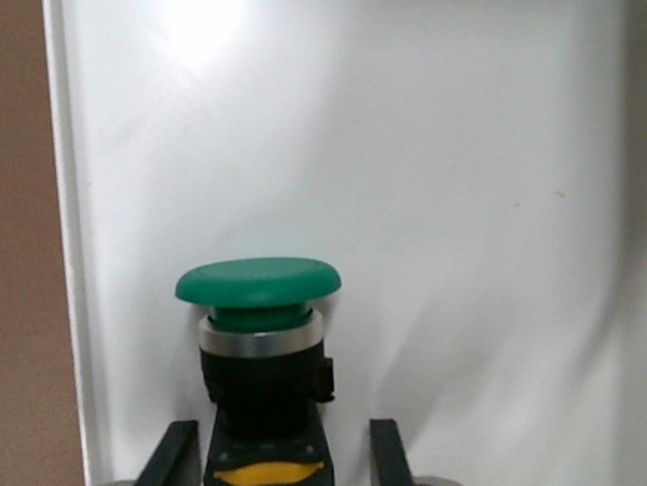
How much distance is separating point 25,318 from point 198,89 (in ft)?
0.46

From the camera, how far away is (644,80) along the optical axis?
0.521 feet

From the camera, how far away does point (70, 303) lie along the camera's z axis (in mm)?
149

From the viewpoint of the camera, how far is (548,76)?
157mm

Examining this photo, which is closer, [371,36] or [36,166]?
[371,36]

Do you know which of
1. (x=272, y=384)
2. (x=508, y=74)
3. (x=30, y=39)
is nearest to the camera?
(x=272, y=384)

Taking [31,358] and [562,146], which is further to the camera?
[31,358]

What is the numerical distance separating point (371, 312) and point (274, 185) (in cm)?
4.5

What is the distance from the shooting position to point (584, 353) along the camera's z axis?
0.550 ft

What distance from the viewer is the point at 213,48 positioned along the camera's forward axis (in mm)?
148

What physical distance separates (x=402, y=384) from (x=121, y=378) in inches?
3.10

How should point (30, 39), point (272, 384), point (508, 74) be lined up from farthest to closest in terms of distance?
point (30, 39) → point (508, 74) → point (272, 384)

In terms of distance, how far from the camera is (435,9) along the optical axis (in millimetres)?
152

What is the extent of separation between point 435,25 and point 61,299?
178mm

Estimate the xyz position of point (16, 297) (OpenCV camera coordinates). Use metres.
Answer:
(-0.125, 0.022, 0.230)

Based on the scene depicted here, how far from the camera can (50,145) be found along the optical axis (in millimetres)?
226

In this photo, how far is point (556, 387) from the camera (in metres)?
0.17

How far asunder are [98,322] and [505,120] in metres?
0.12

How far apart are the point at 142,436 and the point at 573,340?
0.13m

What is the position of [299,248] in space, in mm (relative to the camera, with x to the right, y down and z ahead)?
(-7, 2, 157)

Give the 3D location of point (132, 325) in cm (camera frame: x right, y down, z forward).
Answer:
(-5.2, 2.3, 15.5)

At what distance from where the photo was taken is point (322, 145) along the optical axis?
6.06 inches

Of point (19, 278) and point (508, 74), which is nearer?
point (508, 74)
